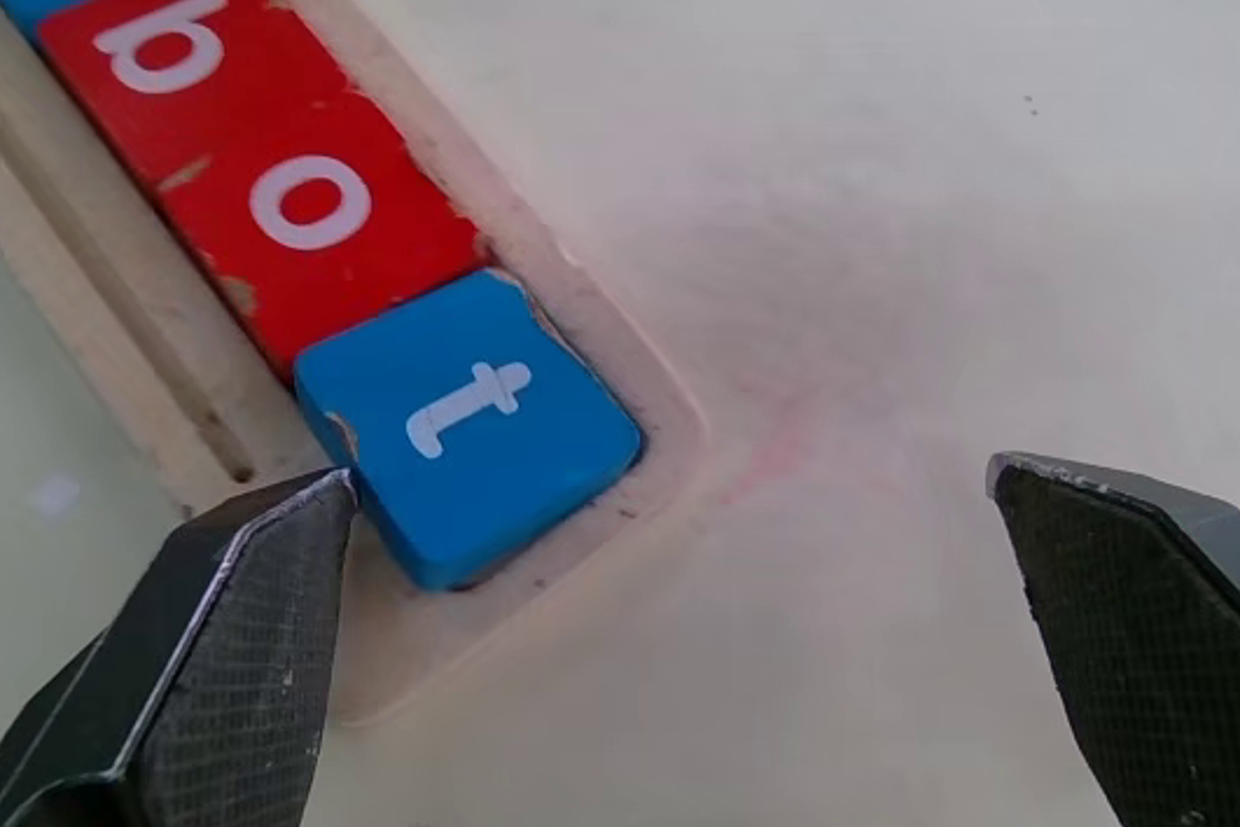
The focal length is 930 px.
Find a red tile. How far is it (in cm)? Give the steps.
Position in the image: (309, 253)
Edges: (218, 281), (417, 167)
Apparent span = sqrt((417 - 218)^2 + (281 - 167)^2) = 229 px
Actual span ≈ 2.9 cm
Distance from the camera = focal length * actual span / apparent span = 930 * 2.9 / 229 = 11.8 cm
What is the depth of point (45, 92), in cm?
12.6
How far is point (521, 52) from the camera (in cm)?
14.2
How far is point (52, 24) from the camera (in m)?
0.120
